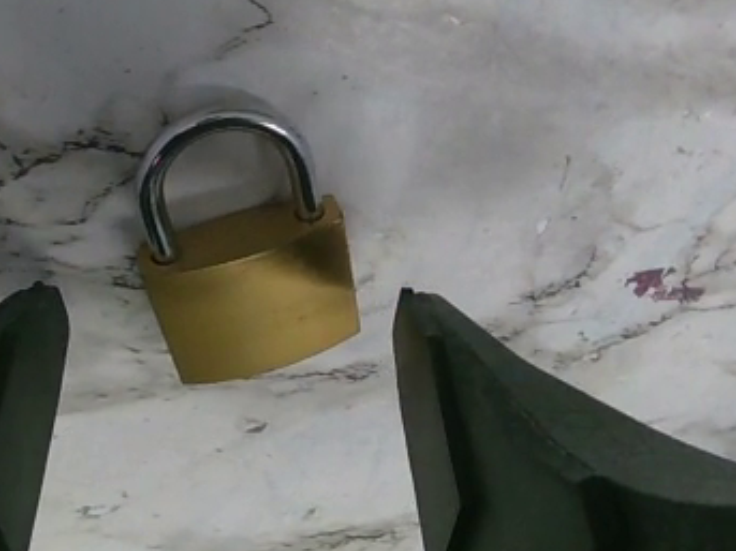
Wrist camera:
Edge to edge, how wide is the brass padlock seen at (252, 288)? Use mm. 37 mm or so.
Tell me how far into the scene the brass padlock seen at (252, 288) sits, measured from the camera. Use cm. 14.8 cm or so.
